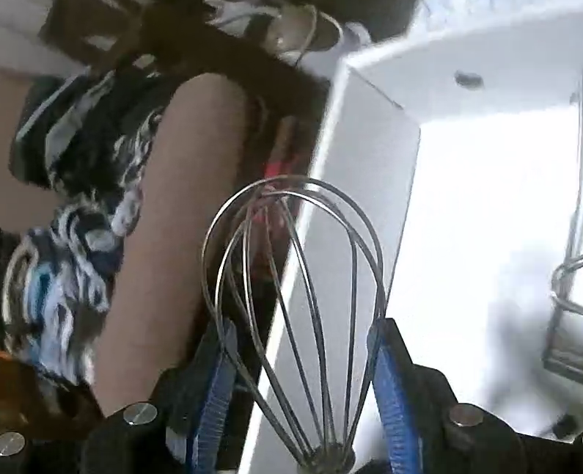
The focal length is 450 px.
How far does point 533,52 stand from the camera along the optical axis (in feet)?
0.75

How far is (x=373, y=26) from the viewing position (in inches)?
44.25

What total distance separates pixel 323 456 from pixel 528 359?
0.17 m

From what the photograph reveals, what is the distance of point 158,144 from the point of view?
862 mm

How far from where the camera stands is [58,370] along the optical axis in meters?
0.80

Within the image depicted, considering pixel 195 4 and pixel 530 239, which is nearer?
pixel 530 239

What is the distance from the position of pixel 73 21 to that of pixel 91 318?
0.83 m

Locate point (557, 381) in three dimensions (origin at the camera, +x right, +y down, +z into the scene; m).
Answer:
(0.162, 0.091, 0.232)

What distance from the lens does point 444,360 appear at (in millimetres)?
299

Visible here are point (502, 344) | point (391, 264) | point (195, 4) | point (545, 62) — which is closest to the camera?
point (545, 62)

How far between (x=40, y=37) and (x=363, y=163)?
4.187 ft

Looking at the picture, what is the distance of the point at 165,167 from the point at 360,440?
0.63 meters

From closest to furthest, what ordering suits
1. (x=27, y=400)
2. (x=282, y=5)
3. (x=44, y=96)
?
(x=27, y=400)
(x=44, y=96)
(x=282, y=5)

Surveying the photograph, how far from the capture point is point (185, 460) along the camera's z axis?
0.253 feet

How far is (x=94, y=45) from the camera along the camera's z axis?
1.20 m

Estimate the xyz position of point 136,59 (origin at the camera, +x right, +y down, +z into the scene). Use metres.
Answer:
(-0.312, -0.352, 0.818)

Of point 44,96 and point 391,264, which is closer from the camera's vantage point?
point 391,264

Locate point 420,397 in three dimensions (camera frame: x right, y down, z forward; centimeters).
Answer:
(2.6, 3.3, 8.5)

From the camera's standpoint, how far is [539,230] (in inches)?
10.54

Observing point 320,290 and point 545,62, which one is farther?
point 320,290

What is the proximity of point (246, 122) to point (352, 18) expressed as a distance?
0.59 metres

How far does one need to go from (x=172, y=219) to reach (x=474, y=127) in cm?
57.9

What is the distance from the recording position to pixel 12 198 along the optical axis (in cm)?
103.5
